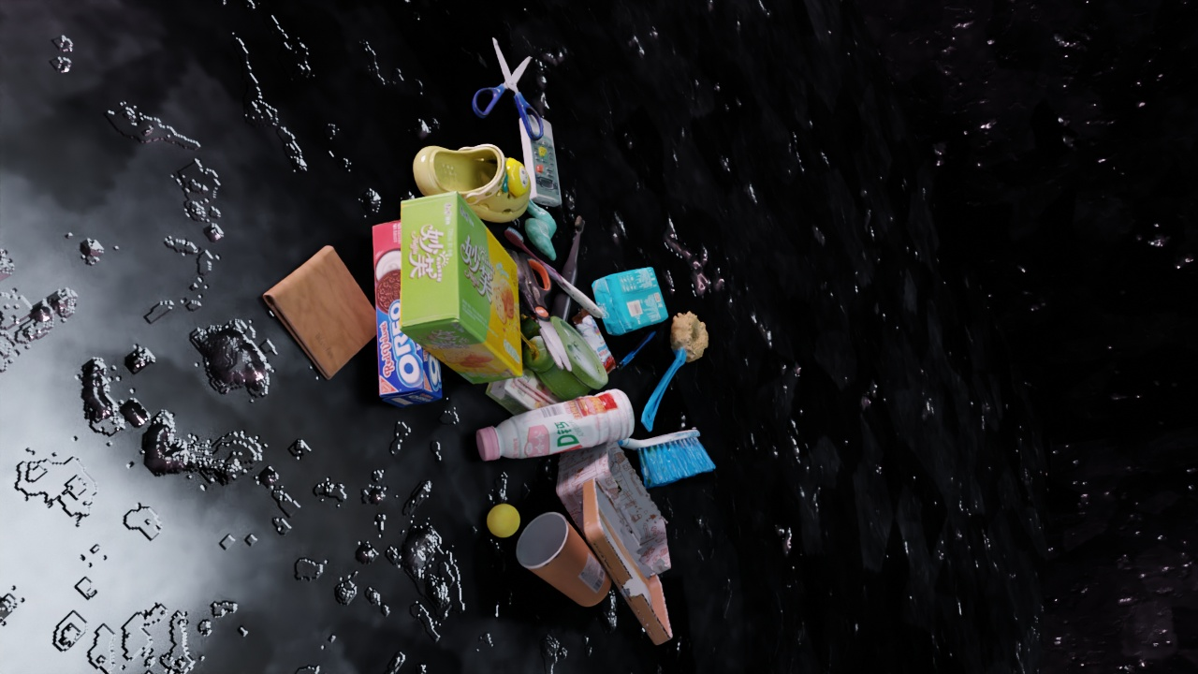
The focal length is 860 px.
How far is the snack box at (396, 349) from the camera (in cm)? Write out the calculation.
Endpoints: (393, 221), (410, 405)
True size: about 21.3 cm
Apparent size = sqrt((410 - 393)^2 + (405 - 221)^2) = 185 px
Depth = focal length * true size / apparent size = 860 * 21.3 / 185 = 99.0 cm
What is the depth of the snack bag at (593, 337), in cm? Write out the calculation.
Endpoints: (577, 313), (615, 367)
True size: about 9.8 cm
Apparent size = sqrt((615 - 577)^2 + (367 - 313)^2) = 66 px
Depth = focal length * true size / apparent size = 860 * 9.8 / 66 = 127.7 cm
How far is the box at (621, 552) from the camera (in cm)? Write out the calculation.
Endpoints: (563, 453), (672, 635)
True size: about 26.7 cm
Apparent size = sqrt((672 - 563)^2 + (635 - 453)^2) = 212 px
Depth = focal length * true size / apparent size = 860 * 26.7 / 212 = 108.3 cm
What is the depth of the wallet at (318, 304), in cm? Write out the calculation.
Endpoints: (295, 269), (358, 352)
True size: about 11.4 cm
Apparent size = sqrt((358 - 295)^2 + (352 - 269)^2) = 104 px
Depth = focal length * true size / apparent size = 860 * 11.4 / 104 = 94.3 cm
